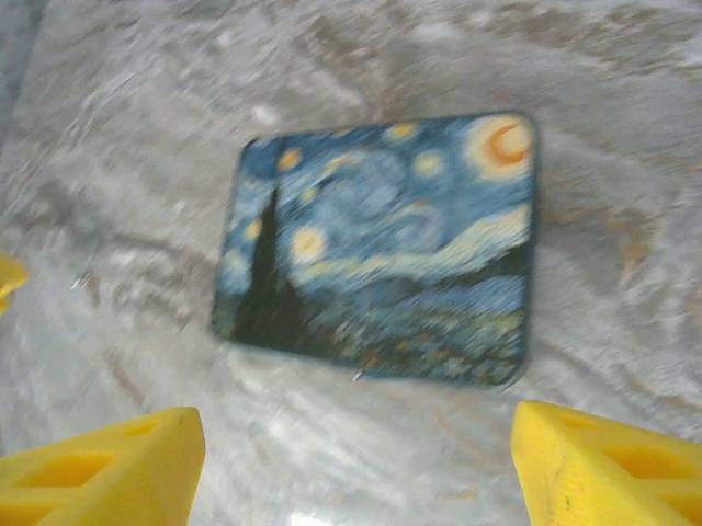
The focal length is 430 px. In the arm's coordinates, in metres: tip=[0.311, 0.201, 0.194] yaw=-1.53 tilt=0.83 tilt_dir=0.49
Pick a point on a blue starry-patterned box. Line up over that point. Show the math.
Blue starry-patterned box: pixel (376, 258)
Going straight down, the gripper lands at: (491, 401)
Gap right in the image ≈ -0.035 m
Gap up in the image ≈ 0.070 m
Image right, in the arm's axes = (cos(yaw), sin(yaw)) = (cos(-1.53), sin(-1.53)) = (0.041, -0.999)
Image up, in the arm's axes = (-sin(yaw), cos(yaw)) = (0.999, 0.041)
Move = gap right · image right + gap up · image up = -0.035 · (0.041, -0.999) + 0.070 · (0.999, 0.041) = (0.068, 0.038) m
New position = tip + move = (0.311, 0.201) + (0.068, 0.038) = (0.379, 0.239) m
Length of the move = √(0.068² + 0.038²) = 0.078 m
Lined up already (within 0.02 m)? 0.078 ≥ 0.02, so no
